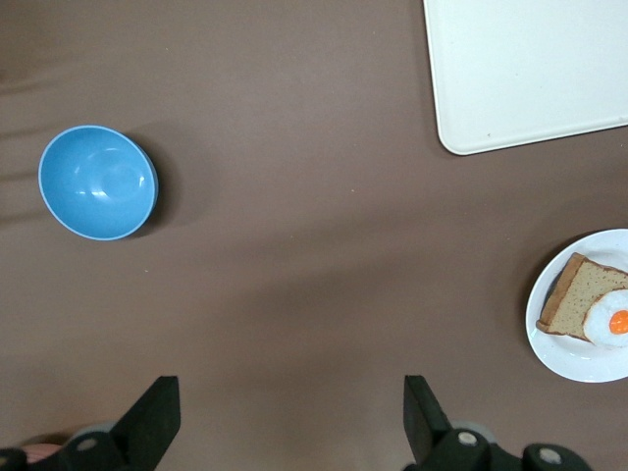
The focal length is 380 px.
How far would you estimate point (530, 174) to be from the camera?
49.5 centimetres

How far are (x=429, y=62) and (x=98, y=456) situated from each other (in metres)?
0.498

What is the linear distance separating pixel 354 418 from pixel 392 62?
0.502 m

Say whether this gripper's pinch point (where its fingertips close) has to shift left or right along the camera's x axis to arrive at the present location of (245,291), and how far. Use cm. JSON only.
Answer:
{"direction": "left", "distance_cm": 8.8}

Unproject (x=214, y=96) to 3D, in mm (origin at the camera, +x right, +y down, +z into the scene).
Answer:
(-128, -178, 470)

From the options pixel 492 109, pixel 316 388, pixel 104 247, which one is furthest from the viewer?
pixel 316 388

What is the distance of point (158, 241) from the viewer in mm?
511

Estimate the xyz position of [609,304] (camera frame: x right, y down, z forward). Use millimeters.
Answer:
(389, 86, 501)

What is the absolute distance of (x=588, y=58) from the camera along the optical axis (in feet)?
1.520

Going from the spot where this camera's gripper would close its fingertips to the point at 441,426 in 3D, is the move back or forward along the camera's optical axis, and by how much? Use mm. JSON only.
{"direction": "back", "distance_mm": 50}

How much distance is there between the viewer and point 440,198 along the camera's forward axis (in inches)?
19.73

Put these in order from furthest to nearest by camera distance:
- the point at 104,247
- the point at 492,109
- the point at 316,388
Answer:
1. the point at 316,388
2. the point at 104,247
3. the point at 492,109

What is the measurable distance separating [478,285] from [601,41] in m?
0.334

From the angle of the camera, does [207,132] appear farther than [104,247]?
No

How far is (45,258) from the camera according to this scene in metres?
0.515

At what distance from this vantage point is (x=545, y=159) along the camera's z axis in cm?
49.1

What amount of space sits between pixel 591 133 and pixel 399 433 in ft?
1.633

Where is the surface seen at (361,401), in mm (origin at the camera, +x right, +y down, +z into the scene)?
(67, 242, 567)

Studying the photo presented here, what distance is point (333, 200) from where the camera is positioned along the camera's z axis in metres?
0.500

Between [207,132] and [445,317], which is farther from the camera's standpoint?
[445,317]

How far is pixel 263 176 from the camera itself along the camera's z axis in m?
0.493

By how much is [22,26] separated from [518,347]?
0.772 meters

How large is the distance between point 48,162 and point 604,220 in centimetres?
70.8

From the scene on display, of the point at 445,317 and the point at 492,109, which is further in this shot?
the point at 445,317

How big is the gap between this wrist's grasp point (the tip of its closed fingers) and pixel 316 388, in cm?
42.7

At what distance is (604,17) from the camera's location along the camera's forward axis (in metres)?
0.453

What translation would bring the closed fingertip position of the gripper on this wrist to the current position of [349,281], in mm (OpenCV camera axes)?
(55, -5, 361)
